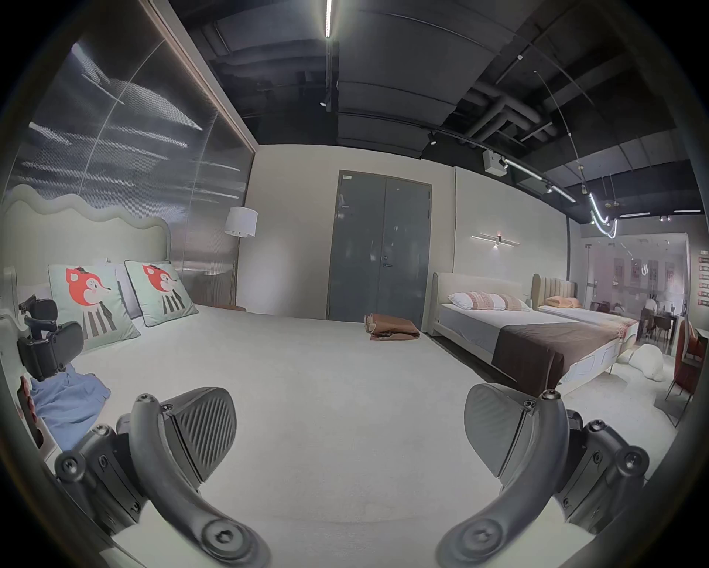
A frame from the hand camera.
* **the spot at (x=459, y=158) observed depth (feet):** 9.8
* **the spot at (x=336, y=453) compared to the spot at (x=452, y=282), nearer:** spot at (x=336, y=453)
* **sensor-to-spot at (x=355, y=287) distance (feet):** 9.8
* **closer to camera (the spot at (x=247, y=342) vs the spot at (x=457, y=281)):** spot at (x=247, y=342)
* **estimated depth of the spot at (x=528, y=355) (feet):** 3.7
